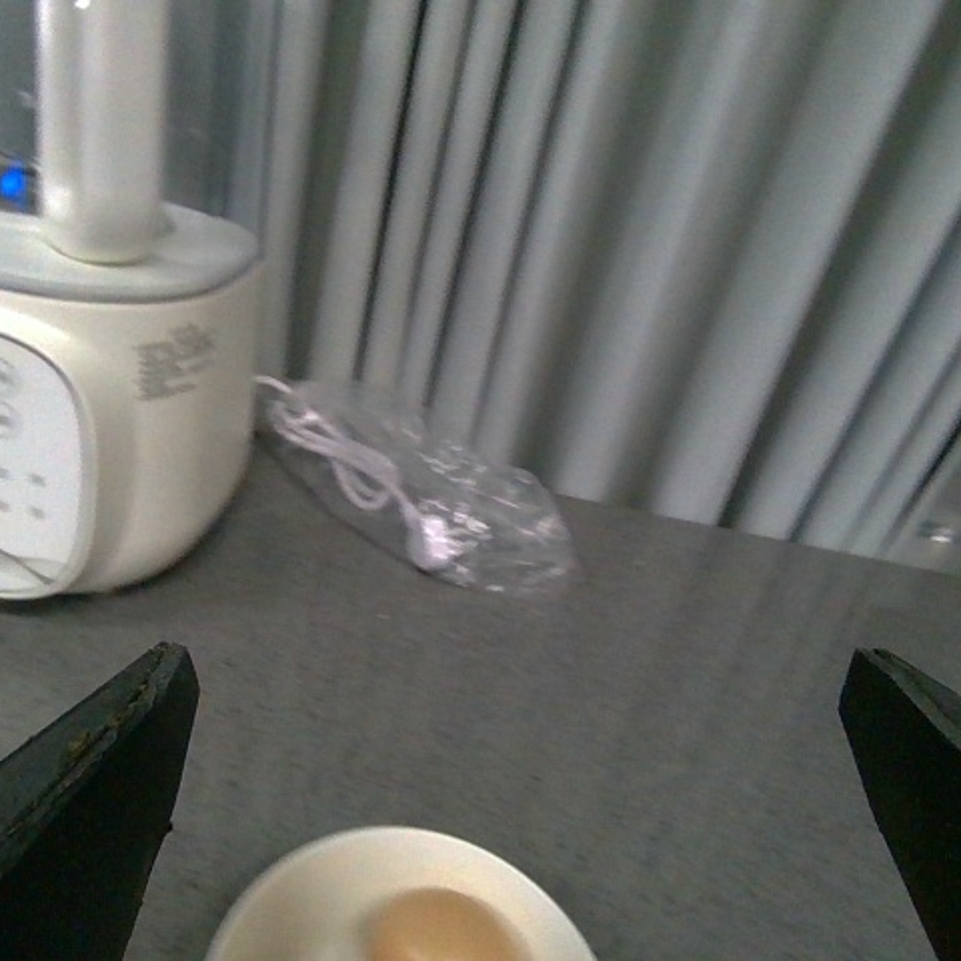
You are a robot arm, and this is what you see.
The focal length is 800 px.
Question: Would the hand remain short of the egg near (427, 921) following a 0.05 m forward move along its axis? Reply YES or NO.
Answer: YES.

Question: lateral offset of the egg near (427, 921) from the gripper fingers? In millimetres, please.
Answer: left by 12

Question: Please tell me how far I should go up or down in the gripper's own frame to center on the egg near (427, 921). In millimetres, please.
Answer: down by 172

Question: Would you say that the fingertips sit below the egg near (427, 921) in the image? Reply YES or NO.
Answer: NO.

